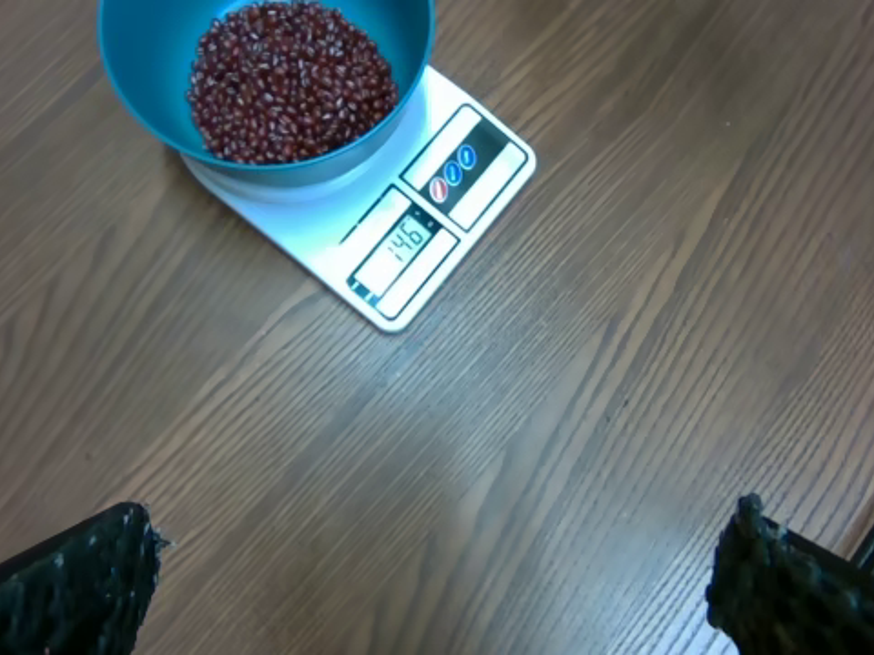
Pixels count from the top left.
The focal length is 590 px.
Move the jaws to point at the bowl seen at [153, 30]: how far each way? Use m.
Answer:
0.160 m left, then 0.078 m up.
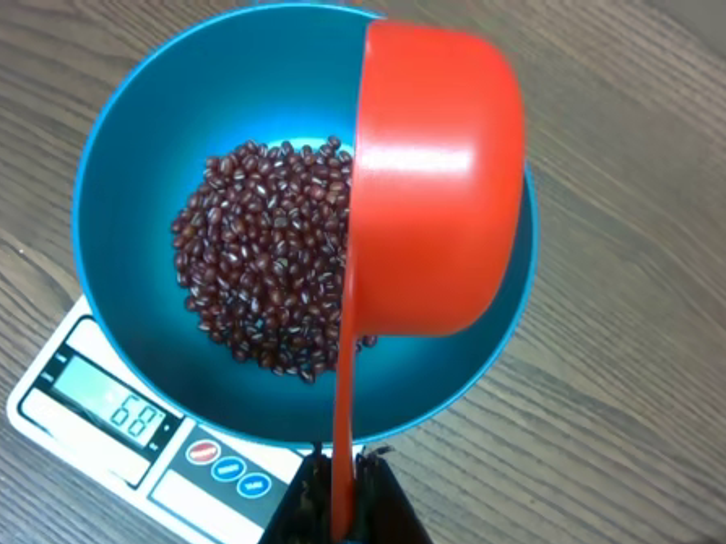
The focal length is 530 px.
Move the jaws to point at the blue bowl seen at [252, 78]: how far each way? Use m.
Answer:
0.046 m left, then 0.060 m up.
